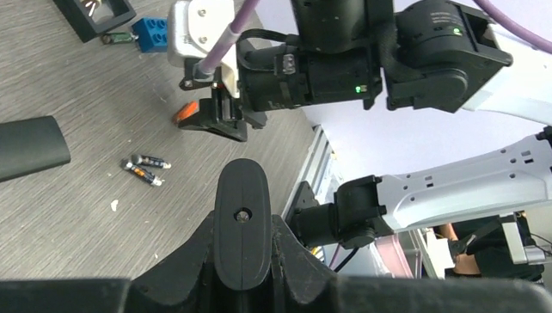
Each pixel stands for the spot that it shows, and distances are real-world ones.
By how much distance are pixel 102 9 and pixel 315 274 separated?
0.371 m

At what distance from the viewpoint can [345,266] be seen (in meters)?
0.721

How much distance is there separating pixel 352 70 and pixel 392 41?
0.037m

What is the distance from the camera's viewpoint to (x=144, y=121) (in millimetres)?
373

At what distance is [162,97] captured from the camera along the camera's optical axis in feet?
1.345

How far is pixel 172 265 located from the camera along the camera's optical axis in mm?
86

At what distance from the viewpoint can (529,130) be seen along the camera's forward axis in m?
0.733

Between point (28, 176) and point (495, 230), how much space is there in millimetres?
1525

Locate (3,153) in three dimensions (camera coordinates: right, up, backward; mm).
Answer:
(-185, 2, -239)

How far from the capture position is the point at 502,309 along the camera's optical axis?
0.033 meters

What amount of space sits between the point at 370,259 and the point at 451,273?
0.890 metres

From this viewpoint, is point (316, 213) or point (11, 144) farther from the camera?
point (316, 213)

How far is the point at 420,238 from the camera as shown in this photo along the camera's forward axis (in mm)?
1342

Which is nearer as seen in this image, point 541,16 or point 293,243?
point 293,243

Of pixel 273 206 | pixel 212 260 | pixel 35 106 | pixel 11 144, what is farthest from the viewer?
pixel 273 206

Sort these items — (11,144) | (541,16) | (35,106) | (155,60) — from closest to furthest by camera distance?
1. (11,144)
2. (35,106)
3. (155,60)
4. (541,16)

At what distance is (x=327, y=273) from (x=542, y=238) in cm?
106.3

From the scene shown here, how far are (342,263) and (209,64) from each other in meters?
0.445

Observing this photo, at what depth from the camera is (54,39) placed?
0.308m

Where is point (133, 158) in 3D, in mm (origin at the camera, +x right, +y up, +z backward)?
(-135, -2, -344)

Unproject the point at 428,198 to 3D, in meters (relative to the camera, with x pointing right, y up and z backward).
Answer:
(0.192, -0.053, -0.481)

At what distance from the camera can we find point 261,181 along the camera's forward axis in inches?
3.99

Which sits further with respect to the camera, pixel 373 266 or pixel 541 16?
pixel 373 266
